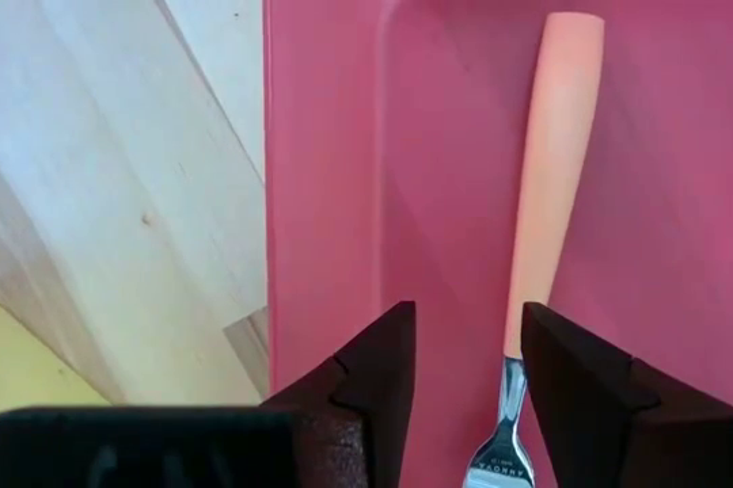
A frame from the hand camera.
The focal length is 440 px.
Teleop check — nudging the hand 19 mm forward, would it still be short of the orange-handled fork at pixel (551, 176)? yes
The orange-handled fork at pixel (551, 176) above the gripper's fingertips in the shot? yes
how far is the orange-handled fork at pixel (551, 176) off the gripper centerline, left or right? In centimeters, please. right: 2.7 cm
